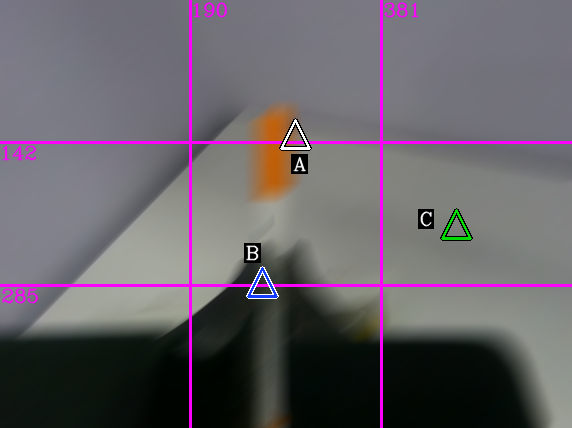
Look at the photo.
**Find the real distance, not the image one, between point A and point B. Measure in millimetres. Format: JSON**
{"result_mm": 437}

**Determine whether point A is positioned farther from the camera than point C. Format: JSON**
{"result": true}

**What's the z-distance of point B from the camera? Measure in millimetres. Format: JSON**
{"result_mm": 126}

